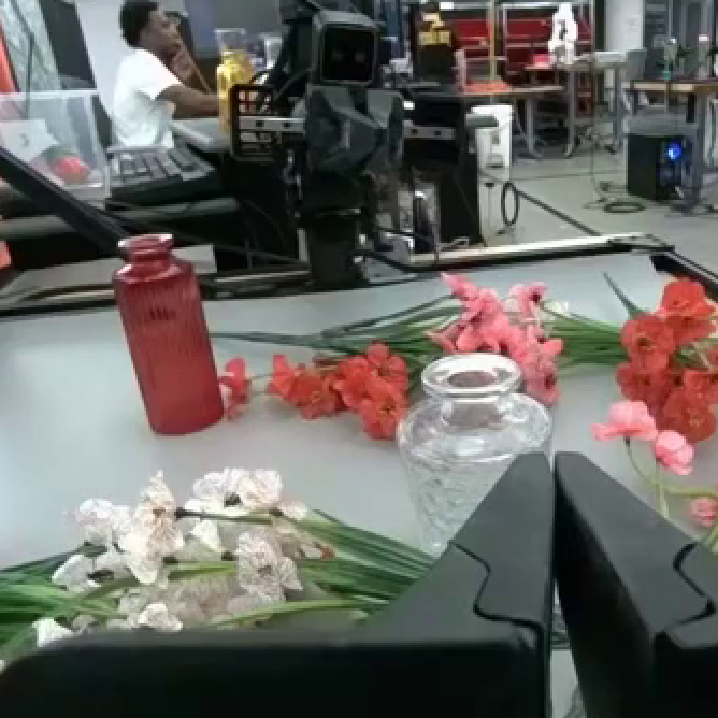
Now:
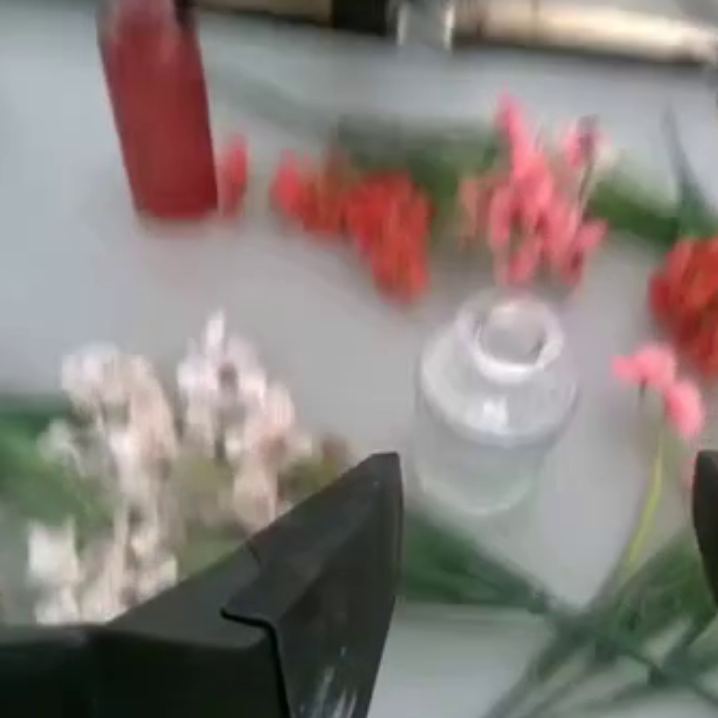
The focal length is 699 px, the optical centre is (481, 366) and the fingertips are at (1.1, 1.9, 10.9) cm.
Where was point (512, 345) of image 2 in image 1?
[473, 379]
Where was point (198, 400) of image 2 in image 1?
[205, 522]
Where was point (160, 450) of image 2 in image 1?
[167, 553]
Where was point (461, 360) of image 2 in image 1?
[431, 410]
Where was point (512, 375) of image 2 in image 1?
[478, 394]
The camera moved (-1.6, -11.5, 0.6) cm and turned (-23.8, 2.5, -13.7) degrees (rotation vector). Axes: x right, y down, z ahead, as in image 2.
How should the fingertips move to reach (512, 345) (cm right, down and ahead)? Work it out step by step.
In image 1: (473, 379)
Lens distortion: small
With the camera's turn undone = (473, 379) rotated by (23.8, -2.5, 13.7) degrees = (474, 69)
Parallax in y = 69 - 345 = -276 px
Pixels from centre = 69 - 366 = -297 px
Depth = (focal length * move down - pixels from centre * move ahead) / parallax = (699 * (-11.5) - (-297) * 0.6) / (-276) = (-8038.5 - (-178.2)) / (-276) = -7860.3 / (-276) = 28.5 cm
Right of the camera = (x - centre x) * depth / focal length = (512 - 481) * 28.5 / 699 = 1.3 cm
Down from the camera = (y - centre y) * depth / focal length = (345 - 366) * 28.5 / 699 = -0.9 cm
Offset = (right, down, depth) - fingertips = (1.3, -0.9, 28.5) - (1.1, 1.9, 10.9) = (0.2, -2.8, 17.6) cm
Between the fingers? no
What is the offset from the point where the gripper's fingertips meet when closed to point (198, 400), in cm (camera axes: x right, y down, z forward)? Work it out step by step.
In image 1: (205, 522)
Lens distortion: small
With the camera's turn undone = (205, 522) rotated by (23.8, -2.5, 13.7) degrees = (170, 153)
Parallax in y = 153 - 400 = -247 px
Pixels from centre = 153 - 366 = -213 px
Depth = (focal length * move down - pixels from centre * move ahead) / parallax = (699 * (-11.5) - (-213) * 0.6) / (-247) = (-8038.5 - (-127.8)) / (-247) = -7910.7 / (-247) = 32.0 cm
Right of the camera = (x - centre x) * depth / focal length = (198 - 481) * 32.0 / 699 = -13.0 cm
Down from the camera = (y - centre y) * depth / focal length = (400 - 366) * 32.0 / 699 = 1.6 cm
Offset = (right, down, depth) - fingertips = (-13.0, 1.6, 32.0) - (1.1, 1.9, 10.9) = (-14.1, -0.3, 21.1) cm
Between the fingers? no
